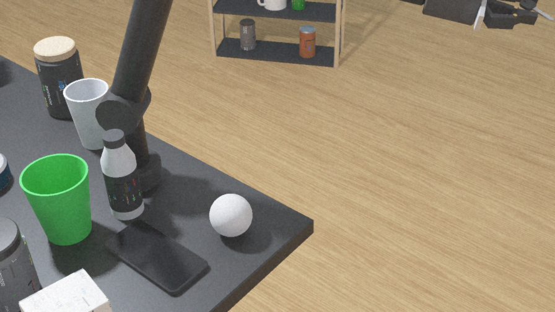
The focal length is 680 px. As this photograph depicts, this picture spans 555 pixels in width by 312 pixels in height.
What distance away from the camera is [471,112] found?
2.520 meters

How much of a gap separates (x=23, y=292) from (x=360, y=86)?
1974 mm

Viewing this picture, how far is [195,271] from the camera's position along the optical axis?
3.000 ft

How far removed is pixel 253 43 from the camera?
2.873 metres

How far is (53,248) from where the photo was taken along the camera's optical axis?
0.964 m

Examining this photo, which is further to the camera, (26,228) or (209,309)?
(26,228)

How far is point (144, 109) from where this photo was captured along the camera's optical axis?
1000mm

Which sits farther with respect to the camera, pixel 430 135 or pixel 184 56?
pixel 184 56

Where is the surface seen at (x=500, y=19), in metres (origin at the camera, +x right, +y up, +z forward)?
(0.256, 0.157, 0.787)

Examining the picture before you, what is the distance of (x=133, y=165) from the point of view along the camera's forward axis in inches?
38.00

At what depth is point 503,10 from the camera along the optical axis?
80.3 cm

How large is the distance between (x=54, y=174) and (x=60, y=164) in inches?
0.72

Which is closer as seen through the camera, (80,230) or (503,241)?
(80,230)

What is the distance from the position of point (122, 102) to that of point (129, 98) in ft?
0.038

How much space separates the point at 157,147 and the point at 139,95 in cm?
19.6

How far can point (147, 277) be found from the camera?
0.911 metres

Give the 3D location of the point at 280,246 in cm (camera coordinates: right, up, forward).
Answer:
(0.4, -12.6, 96.1)
